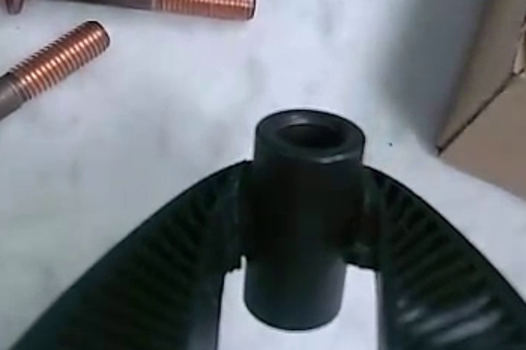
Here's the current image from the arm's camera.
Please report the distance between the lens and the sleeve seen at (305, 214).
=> 118mm, roughly.
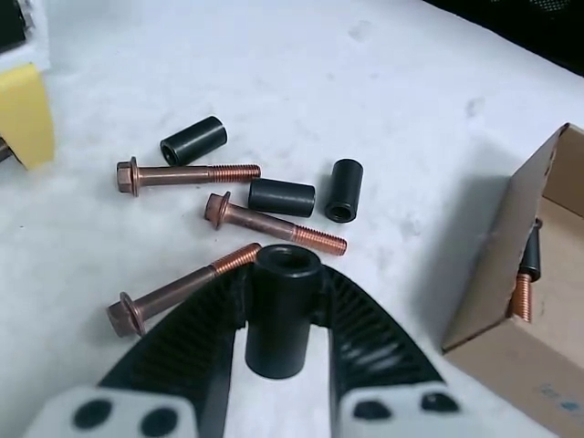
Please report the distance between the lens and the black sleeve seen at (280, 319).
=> 122mm, roughly.
